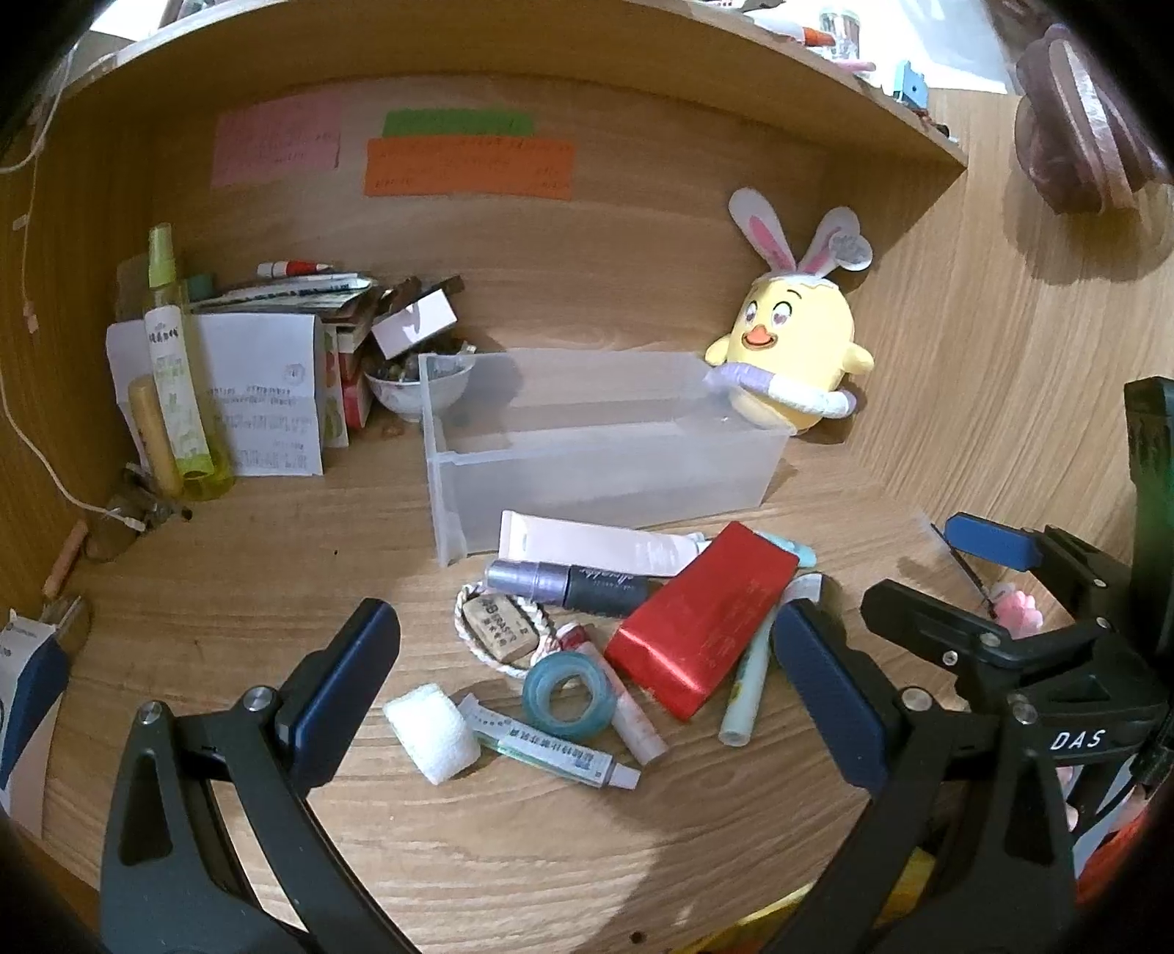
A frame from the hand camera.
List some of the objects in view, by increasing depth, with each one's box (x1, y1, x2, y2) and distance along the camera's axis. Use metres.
white bandage roll: [383, 683, 481, 784], 0.142 m
white ointment tube: [458, 693, 641, 790], 0.164 m
white ointment tube: [556, 622, 668, 765], 0.177 m
white ointment tube: [718, 573, 825, 747], 0.179 m
teal tape roll: [522, 651, 616, 742], 0.185 m
red box: [605, 522, 798, 720], 0.197 m
white ointment tube: [498, 510, 704, 578], 0.251 m
clear plastic bin: [420, 349, 791, 566], 0.259 m
red box: [343, 369, 373, 430], 0.343 m
white bowl: [365, 362, 473, 423], 0.360 m
yellow chick plush toy: [705, 189, 873, 432], 0.401 m

